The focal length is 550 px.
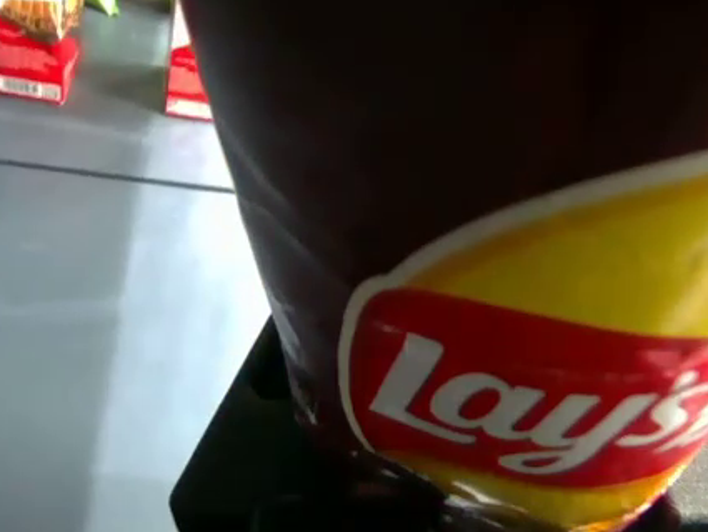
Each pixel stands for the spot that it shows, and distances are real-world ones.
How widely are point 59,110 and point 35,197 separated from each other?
10.6 cm

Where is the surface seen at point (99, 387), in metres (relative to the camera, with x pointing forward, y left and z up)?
(0.258, 0.113, -0.055)

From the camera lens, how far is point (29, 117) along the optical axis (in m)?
0.40

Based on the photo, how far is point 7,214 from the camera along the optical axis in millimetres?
328

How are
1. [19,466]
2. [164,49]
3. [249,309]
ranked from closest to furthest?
[19,466] → [249,309] → [164,49]

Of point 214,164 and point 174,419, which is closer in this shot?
point 174,419

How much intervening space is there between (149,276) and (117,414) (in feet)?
0.29

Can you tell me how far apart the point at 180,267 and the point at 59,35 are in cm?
20.3

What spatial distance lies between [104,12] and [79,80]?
16.0 cm

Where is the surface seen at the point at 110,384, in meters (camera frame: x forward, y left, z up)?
(0.261, 0.109, -0.054)

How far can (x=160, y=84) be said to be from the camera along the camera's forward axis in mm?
486

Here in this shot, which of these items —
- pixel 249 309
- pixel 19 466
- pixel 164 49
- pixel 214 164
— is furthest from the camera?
pixel 164 49

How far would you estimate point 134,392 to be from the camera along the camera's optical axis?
0.853 ft

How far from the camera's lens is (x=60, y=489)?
0.22m

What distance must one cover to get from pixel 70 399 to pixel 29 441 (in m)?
0.02

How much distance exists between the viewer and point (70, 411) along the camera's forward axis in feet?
0.81

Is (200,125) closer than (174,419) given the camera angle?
No

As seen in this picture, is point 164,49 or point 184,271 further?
point 164,49

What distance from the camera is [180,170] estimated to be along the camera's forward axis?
0.40 meters

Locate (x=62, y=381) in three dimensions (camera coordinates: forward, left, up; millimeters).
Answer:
(257, 128, -51)

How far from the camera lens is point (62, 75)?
0.41 metres

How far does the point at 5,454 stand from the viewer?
0.746 feet

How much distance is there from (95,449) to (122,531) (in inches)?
1.50
